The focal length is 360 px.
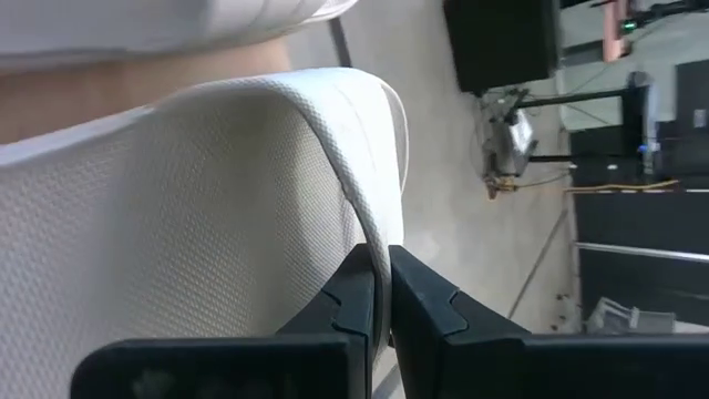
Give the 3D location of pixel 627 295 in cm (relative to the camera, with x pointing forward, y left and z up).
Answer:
(424.2, -325.2, -114.6)

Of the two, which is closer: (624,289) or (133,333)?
(133,333)

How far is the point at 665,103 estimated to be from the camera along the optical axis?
231.7 cm

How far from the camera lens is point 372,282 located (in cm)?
7.9

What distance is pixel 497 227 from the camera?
3.04m

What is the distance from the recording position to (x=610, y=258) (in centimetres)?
435.9

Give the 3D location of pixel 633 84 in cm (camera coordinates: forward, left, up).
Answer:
(237.4, -185.8, 76.0)

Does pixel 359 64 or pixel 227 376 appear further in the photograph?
pixel 359 64

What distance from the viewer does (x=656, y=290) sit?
4.06 meters

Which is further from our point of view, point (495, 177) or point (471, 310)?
point (495, 177)

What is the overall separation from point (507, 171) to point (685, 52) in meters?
1.84

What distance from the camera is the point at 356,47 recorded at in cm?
169.2

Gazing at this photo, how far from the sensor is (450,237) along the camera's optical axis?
2408mm

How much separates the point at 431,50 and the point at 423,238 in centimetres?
115.0

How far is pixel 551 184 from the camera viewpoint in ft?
13.58

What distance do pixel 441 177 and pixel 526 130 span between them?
1.30 meters

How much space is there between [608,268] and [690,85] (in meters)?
2.87

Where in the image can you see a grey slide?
[199,198]
